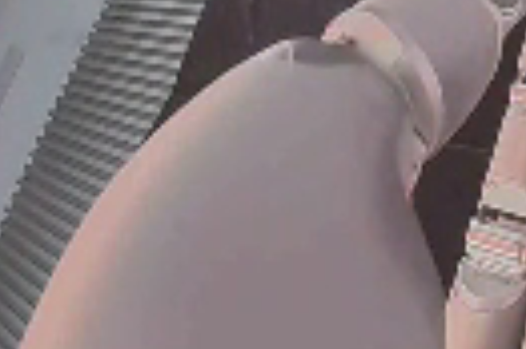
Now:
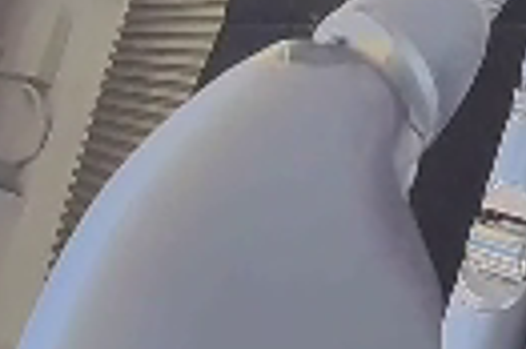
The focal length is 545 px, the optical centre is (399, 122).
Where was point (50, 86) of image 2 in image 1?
out of view
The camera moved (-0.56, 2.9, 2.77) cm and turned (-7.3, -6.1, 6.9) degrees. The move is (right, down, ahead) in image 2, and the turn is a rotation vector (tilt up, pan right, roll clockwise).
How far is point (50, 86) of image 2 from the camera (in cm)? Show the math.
Same point in image 1: out of view, so can't triangulate
Estimated depth: about 156.3 cm
